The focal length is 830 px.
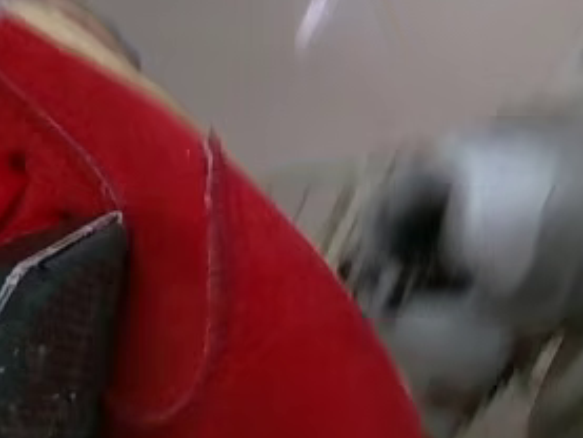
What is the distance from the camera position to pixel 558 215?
0.176m

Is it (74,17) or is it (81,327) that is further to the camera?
(74,17)

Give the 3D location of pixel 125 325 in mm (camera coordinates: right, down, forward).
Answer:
(-19, 12, 100)

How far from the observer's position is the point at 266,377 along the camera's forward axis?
0.313 ft

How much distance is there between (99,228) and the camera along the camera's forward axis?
0.094 metres

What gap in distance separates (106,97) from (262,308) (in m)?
0.034

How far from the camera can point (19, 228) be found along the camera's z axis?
0.105m

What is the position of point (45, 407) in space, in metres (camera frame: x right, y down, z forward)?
(-0.023, 0.017, 0.080)

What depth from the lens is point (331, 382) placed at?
97 millimetres

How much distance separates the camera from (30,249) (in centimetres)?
8.1

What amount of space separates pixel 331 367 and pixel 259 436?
0.011m

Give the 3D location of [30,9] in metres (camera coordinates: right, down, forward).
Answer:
(-0.035, -0.028, 0.112)

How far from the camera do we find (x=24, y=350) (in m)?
0.076

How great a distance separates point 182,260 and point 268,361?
15 millimetres

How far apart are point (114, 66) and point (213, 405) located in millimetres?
47

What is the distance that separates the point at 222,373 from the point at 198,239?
0.016 metres

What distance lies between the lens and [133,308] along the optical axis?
0.100 metres

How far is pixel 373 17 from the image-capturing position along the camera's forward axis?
0.485m
